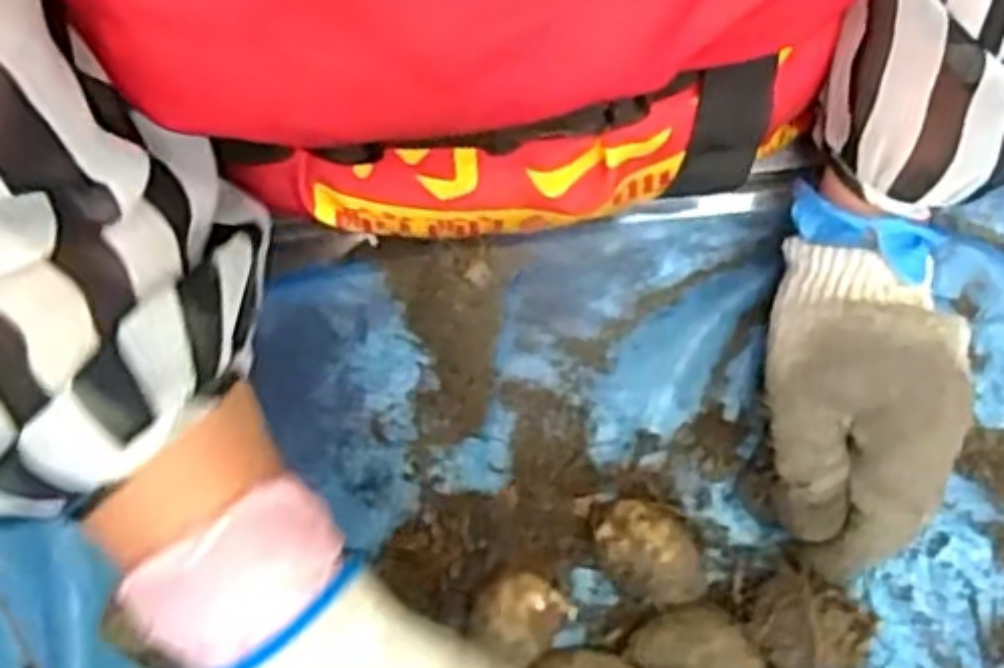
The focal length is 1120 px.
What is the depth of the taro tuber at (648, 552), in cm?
45.5
